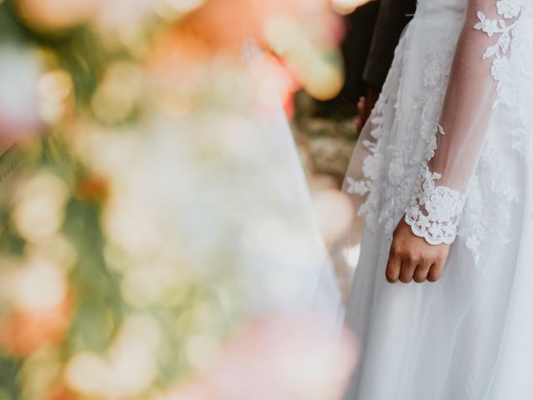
how far between the spot at pixel (x=417, y=145) and the lace cuff seen at (x=435, y=210)
Answer: 16 cm
Less than 100 cm from the camera: is that where the lace cuff seen at (x=435, y=210) is? Reply YES or NO.
Answer: NO
Depth ordering question: the spot at pixel (x=417, y=145) in front of the spot at pixel (x=190, y=188) relative to the camera? Reply YES or NO.
Answer: YES
Can you tell how far the spot at pixel (x=104, y=9) is from the camera?
Answer: 132 cm
